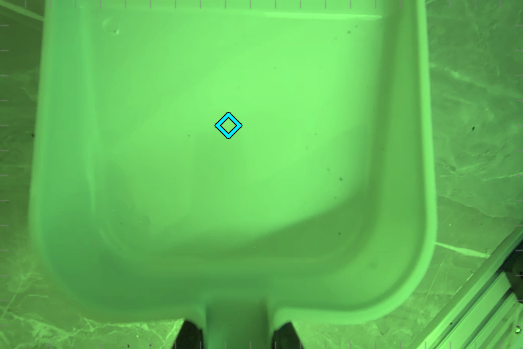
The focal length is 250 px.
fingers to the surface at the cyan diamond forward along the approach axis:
34 mm
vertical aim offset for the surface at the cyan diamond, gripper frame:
up by 54 mm
